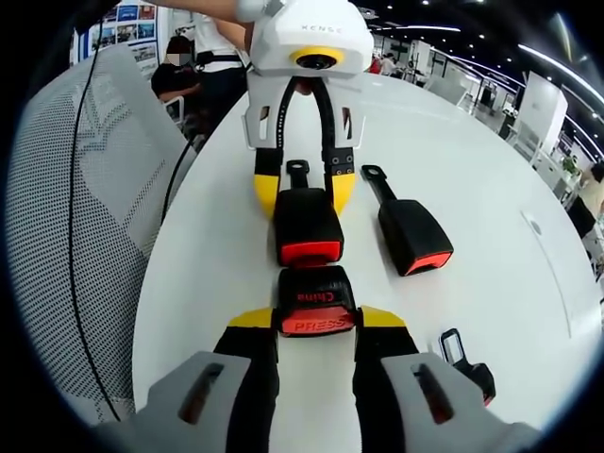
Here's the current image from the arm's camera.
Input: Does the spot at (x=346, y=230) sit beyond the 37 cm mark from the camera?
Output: no
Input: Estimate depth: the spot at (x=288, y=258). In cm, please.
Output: 15.3 cm
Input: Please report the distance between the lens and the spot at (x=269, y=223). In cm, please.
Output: 20.3 cm
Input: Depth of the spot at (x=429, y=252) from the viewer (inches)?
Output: 5.7 in
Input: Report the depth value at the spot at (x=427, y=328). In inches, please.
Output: 5.2 in
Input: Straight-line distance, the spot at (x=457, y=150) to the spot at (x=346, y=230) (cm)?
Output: 40.7 cm
